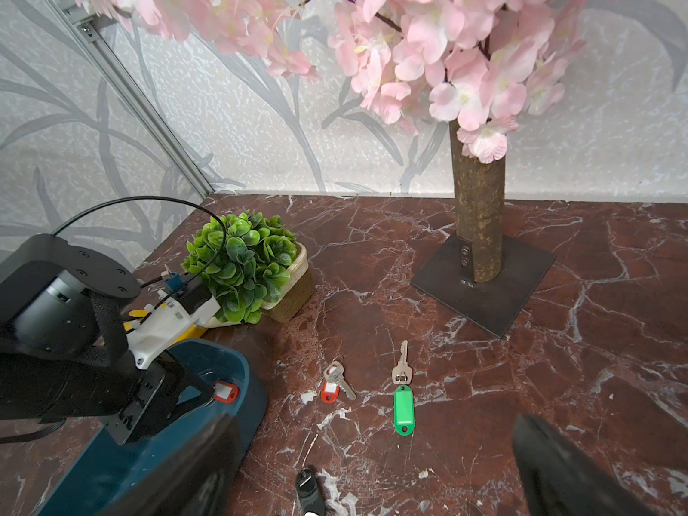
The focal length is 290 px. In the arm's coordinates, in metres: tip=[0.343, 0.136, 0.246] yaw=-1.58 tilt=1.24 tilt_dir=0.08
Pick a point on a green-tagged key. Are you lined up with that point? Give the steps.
Green-tagged key: at (403, 396)
Going straight down, the gripper lands at: (448, 511)
Offset right in the image ≈ -0.035 m
Offset up in the image ≈ 0.096 m
Image right, in the arm's axes = (cos(yaw), sin(yaw)) = (cos(-1.58), sin(-1.58)) = (-0.009, -1.000)
Image up, in the arm's axes = (-sin(yaw), cos(yaw)) = (1.000, -0.009)
Move = offset right × image right + offset up × image up = -0.035 × (-0.009, -1.000) + 0.096 × (1.000, -0.009) = (0.096, 0.034) m
Target = tip + move = (0.343, 0.136) + (0.096, 0.034) = (0.439, 0.170) m
Length of the move = √(0.096² + 0.034²) = 0.102 m
Lined up (within 0.02 m)? 0.102 ≥ 0.02, so no
